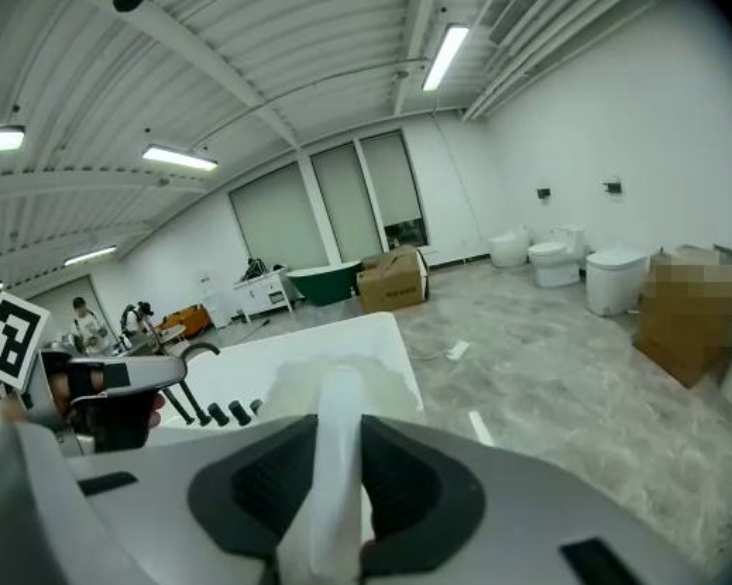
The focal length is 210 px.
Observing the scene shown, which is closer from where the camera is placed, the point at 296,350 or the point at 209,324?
the point at 296,350

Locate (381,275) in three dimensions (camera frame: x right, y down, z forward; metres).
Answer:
(0.184, -0.200, 2.529)

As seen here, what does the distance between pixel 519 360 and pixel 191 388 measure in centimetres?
228.7

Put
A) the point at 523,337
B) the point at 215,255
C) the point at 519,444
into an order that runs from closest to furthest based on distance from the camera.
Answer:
the point at 519,444, the point at 523,337, the point at 215,255

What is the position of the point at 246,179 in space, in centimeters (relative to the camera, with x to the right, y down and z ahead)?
(-222.2, -221.9, 350.8)

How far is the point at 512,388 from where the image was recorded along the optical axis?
1.10 m

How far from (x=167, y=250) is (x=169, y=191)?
5.516ft

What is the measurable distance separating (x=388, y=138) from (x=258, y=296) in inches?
144.45

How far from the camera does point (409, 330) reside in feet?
6.83

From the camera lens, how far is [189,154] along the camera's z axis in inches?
72.92

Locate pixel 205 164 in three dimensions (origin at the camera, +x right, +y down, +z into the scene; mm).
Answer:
(-2073, -1784, 2195)

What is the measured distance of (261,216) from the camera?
12.469ft

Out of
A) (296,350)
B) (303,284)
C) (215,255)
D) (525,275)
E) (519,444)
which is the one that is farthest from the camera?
(215,255)

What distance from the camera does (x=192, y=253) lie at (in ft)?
12.51

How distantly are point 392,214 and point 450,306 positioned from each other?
7.104ft

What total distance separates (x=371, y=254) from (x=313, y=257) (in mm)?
1105

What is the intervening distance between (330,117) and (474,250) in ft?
10.89

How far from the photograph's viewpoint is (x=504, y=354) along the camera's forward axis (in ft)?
4.60

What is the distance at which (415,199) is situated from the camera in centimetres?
370.4

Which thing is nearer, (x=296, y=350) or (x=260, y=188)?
(x=296, y=350)

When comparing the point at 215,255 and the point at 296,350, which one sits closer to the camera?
the point at 296,350

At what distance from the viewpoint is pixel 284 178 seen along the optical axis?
3.62 m

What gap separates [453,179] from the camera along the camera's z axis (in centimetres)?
346.6
